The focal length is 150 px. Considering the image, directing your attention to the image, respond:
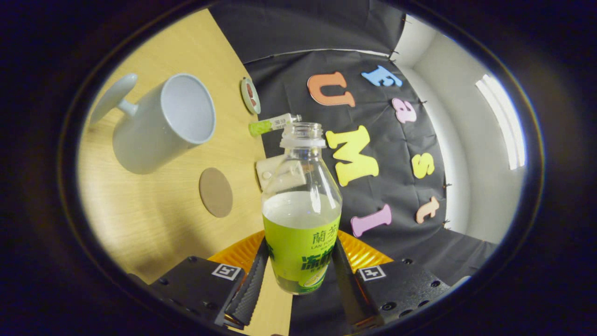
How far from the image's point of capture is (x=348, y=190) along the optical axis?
0.824 m

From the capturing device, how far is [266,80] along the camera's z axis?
803 millimetres

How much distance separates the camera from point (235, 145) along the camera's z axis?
473 millimetres

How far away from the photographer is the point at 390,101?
0.871 metres

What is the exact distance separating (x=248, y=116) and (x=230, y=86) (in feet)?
0.694

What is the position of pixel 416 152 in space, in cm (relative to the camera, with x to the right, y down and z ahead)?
(85.0, -15.9, 87.2)

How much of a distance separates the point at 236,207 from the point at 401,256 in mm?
1014

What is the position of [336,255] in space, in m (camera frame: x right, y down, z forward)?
(0.028, 0.080, 0.104)

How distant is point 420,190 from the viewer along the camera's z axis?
2.807 feet

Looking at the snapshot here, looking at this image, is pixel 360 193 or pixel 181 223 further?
pixel 360 193

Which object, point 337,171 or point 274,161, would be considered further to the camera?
point 337,171

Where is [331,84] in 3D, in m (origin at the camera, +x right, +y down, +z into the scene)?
(0.194, -0.661, 0.832)

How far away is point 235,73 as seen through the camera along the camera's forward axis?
0.577m

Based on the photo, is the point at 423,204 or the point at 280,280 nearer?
the point at 280,280

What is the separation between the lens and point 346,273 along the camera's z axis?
71mm

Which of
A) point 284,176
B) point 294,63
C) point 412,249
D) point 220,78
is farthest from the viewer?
point 294,63

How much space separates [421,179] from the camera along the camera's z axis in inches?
34.14

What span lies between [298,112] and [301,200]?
82.8 cm

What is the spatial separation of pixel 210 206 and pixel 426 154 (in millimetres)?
1351

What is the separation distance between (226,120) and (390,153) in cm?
93.3

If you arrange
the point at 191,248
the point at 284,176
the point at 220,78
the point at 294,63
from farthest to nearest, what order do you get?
the point at 294,63
the point at 220,78
the point at 191,248
the point at 284,176

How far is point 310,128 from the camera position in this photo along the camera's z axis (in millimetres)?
100

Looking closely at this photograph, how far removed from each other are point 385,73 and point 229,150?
1390 millimetres
